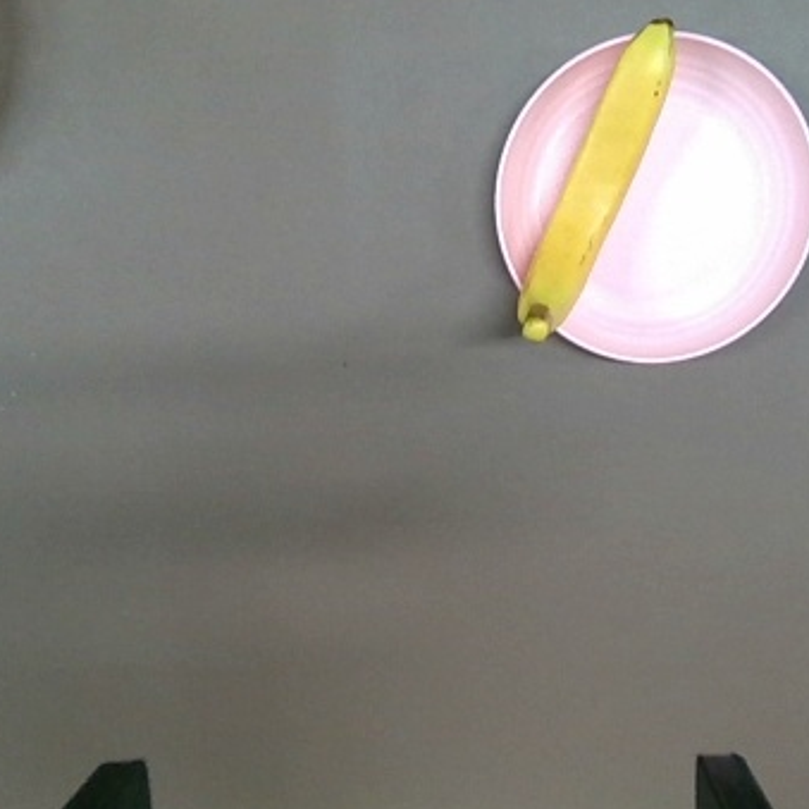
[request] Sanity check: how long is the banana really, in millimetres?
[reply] 193 millimetres
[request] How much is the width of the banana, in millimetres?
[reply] 35 millimetres
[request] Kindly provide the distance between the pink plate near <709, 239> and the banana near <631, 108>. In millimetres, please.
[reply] 104 millimetres
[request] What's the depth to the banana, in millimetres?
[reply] 519 millimetres
